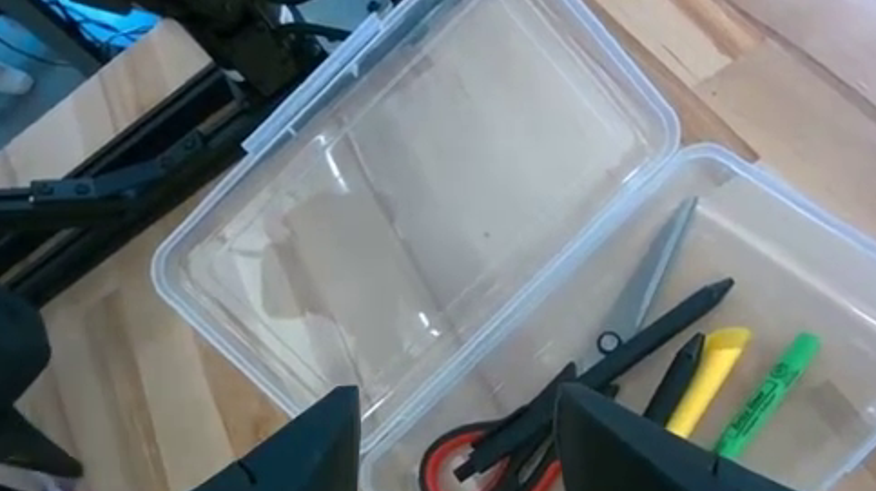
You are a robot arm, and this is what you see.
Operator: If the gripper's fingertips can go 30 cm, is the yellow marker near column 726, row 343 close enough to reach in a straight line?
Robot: yes
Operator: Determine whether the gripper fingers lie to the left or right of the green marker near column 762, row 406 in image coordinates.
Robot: left
